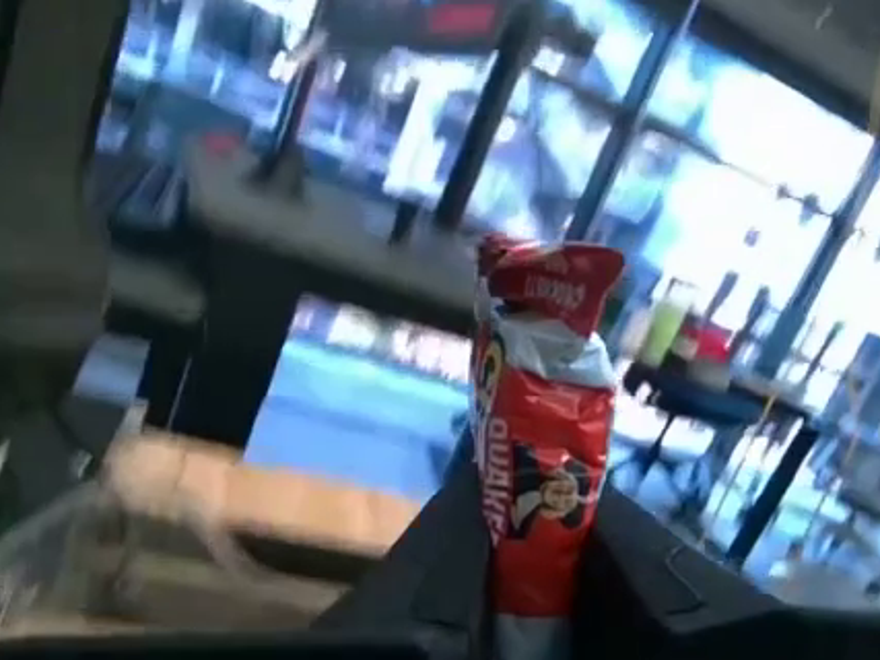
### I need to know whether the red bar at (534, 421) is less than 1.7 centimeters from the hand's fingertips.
No

